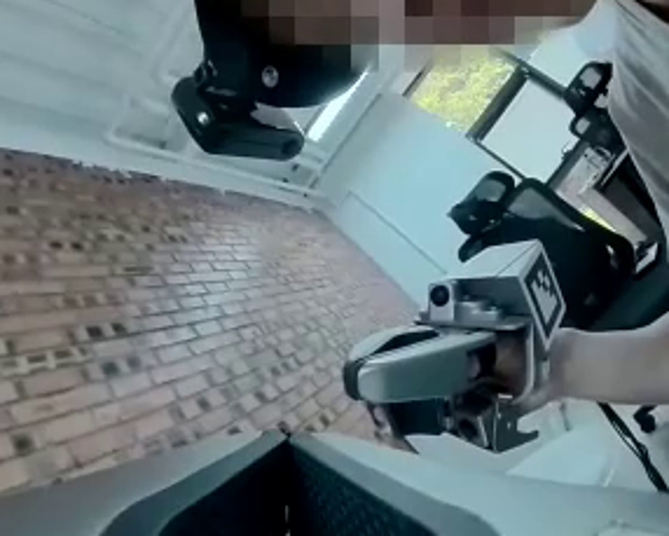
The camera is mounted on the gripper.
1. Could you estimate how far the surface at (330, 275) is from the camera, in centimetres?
roughly 231.8 centimetres
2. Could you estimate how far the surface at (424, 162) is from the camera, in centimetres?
roughly 310.5 centimetres
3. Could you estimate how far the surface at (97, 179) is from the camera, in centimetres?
roughly 133.9 centimetres
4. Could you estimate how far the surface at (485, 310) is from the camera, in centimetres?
roughly 25.5 centimetres
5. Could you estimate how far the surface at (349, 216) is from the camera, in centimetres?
roughly 336.5 centimetres
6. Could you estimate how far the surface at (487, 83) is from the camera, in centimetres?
roughly 303.6 centimetres
